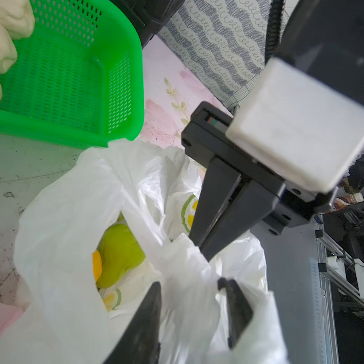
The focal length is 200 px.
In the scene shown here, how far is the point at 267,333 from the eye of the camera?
0.203 feet

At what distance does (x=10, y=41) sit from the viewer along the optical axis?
0.29m

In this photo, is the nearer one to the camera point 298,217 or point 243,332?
point 243,332

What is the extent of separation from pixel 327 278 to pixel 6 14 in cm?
104.7

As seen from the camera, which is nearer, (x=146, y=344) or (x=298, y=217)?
(x=146, y=344)

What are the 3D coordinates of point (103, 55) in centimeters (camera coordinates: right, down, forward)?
(-15.4, -23.7, 41.1)

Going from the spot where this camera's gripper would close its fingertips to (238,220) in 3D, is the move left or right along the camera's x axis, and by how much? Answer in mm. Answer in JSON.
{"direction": "right", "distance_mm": 27}

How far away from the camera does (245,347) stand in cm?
6.2

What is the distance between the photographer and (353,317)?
85.9 cm

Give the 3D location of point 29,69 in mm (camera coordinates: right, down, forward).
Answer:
(-244, -171, 342)

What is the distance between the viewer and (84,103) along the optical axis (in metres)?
0.38

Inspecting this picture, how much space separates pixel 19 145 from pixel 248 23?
0.59m

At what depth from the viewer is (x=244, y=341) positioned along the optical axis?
6.4 cm

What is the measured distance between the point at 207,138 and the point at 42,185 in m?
0.29

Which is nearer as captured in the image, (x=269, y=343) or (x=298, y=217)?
(x=269, y=343)

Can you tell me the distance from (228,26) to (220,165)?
59.9cm

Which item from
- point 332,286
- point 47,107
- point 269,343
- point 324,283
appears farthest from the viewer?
point 332,286

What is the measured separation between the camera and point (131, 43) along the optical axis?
37.2 centimetres

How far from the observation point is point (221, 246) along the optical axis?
12.1 cm

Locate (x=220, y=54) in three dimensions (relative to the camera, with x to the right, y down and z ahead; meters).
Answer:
(0.122, -0.371, 0.620)

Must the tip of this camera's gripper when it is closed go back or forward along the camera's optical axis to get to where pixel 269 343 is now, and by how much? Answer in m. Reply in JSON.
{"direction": "back", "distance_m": 0.035}

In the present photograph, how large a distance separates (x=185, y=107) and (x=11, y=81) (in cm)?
35.2

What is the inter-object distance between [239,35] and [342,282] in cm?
91.0

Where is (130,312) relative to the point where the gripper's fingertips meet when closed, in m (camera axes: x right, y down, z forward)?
(-0.059, 0.078, 0.122)

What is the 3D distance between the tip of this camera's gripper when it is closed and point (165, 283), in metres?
0.02

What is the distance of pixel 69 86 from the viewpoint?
37.2cm

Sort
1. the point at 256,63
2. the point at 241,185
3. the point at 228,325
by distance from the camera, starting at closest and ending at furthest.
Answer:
1. the point at 228,325
2. the point at 241,185
3. the point at 256,63
